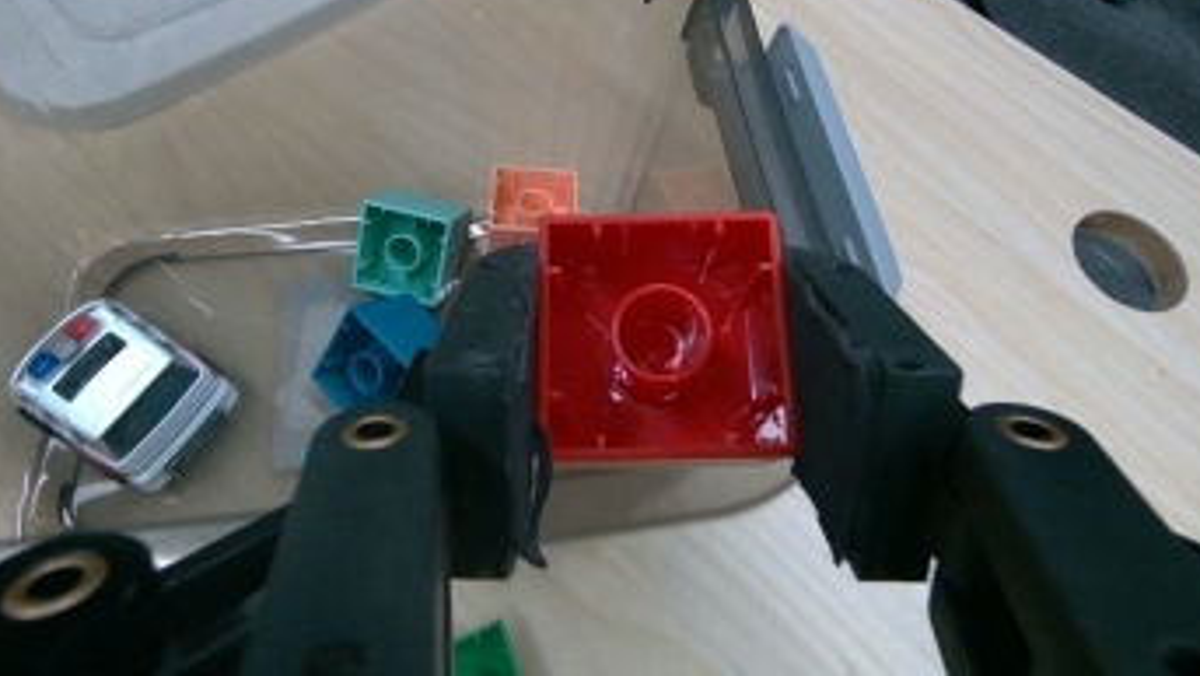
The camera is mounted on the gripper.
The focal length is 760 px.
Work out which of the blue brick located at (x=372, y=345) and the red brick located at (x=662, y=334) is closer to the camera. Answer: the red brick
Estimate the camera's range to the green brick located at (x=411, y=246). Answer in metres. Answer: about 0.27 metres
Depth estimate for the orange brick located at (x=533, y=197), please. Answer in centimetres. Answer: about 28 centimetres
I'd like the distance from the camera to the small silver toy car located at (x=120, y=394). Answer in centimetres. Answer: about 21 centimetres
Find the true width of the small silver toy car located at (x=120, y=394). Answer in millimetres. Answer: about 53 millimetres
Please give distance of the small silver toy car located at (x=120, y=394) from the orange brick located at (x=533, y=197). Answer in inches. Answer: about 6 inches
